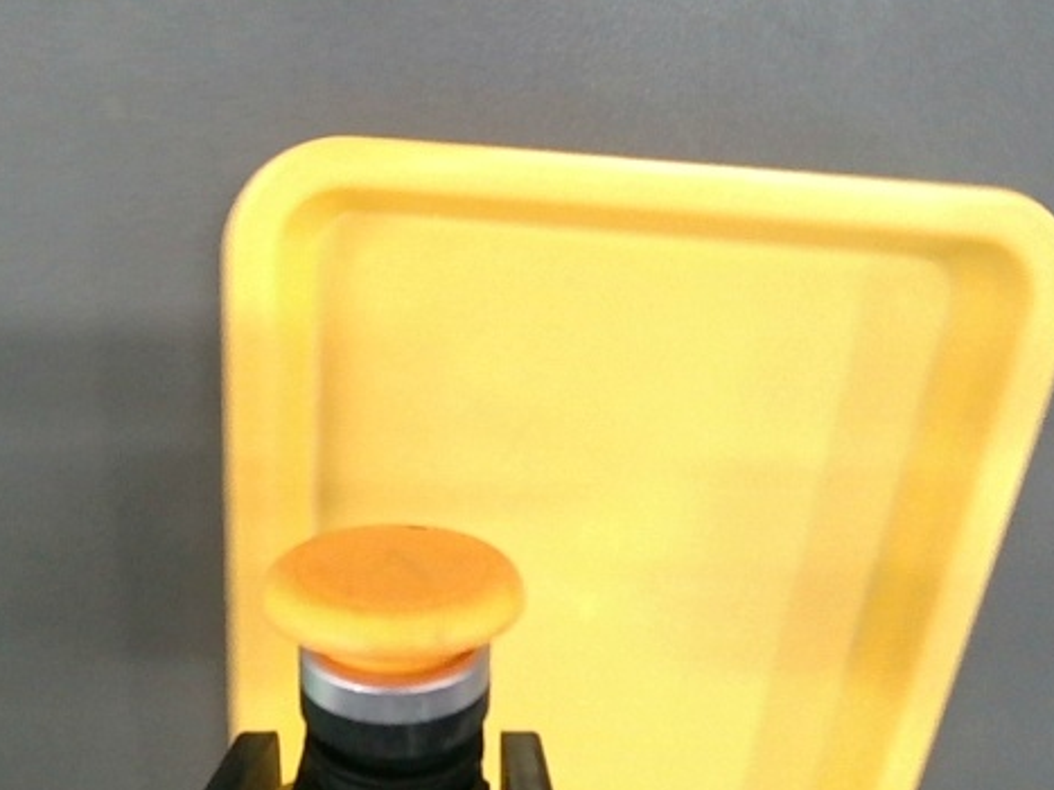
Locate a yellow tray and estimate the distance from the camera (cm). (x=714, y=391), 30.8 cm
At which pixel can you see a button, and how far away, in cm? (x=393, y=617), 12.2 cm
